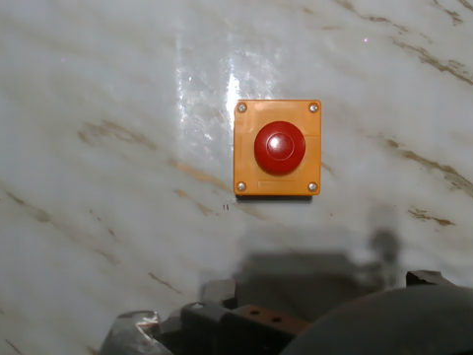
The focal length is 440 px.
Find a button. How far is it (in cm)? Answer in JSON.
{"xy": [279, 142], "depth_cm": 34.8}
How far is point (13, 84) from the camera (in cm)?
43.0
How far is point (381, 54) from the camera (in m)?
0.427
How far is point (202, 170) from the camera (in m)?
0.431
